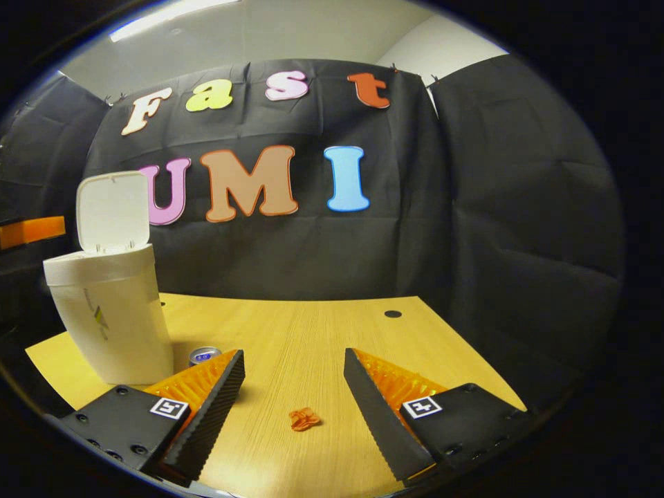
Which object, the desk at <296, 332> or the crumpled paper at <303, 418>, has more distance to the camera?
The desk.
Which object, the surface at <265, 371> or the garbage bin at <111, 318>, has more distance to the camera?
The surface at <265, 371>.
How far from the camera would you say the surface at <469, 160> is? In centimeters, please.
76.5 cm.
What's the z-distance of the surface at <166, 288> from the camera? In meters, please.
0.754 m.
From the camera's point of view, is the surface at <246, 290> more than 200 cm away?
No.
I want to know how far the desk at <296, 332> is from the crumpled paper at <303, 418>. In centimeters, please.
28.8 cm.
